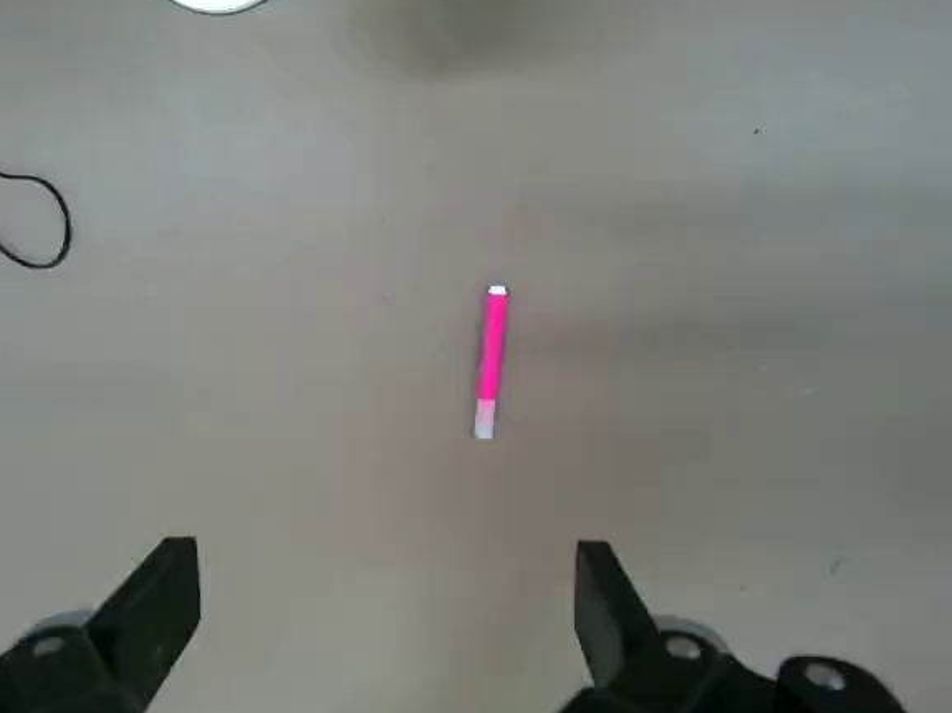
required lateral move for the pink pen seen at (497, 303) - right
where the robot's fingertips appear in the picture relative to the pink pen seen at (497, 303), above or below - below
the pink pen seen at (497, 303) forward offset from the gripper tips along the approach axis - 0.380 metres
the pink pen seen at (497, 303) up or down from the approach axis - up
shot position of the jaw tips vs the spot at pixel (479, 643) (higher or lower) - higher
